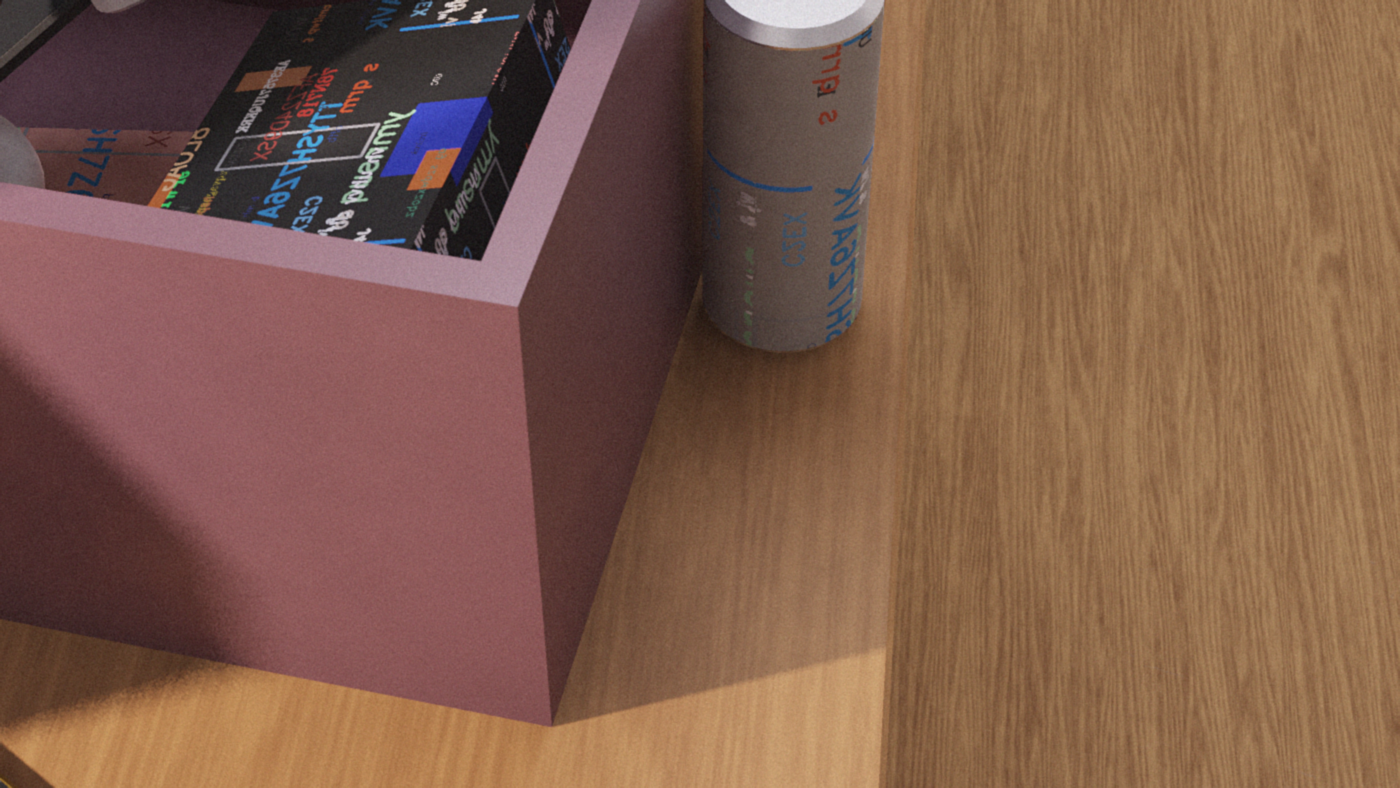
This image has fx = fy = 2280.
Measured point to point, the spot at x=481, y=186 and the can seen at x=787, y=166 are 9.5 centimeters apart.
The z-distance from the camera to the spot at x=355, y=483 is 58.6 centimeters.
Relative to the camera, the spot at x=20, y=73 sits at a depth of 83.9 centimeters.
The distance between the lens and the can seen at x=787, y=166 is 68.2 centimeters.
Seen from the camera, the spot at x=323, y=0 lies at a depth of 85.5 centimeters.
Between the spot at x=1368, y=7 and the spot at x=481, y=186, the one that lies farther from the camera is the spot at x=1368, y=7.
